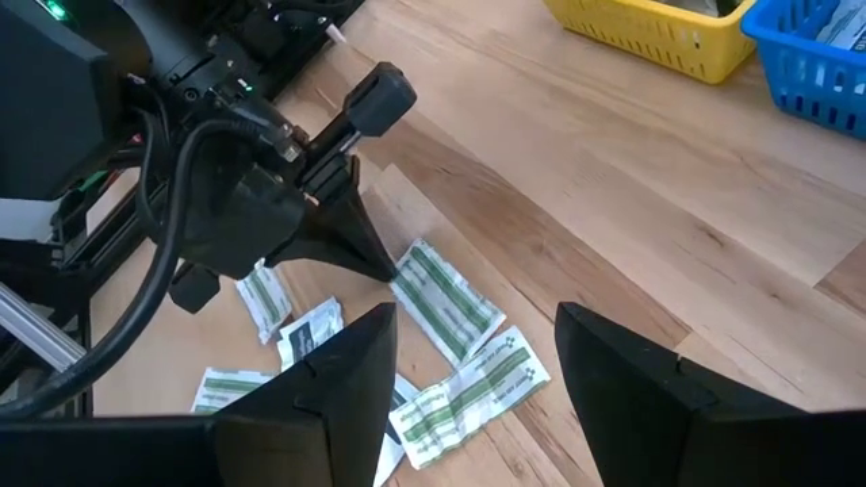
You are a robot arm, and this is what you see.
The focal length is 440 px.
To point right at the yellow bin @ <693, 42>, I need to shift 11.1 cm to the right and 7.3 cm up.
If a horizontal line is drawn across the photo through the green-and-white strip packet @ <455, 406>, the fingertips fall above it.
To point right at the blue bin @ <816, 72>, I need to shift 13.7 cm to the right and 5.9 cm up.
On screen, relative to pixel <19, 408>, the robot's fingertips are higher.
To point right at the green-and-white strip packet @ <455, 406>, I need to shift 0.4 cm to the left and 10.7 cm down.
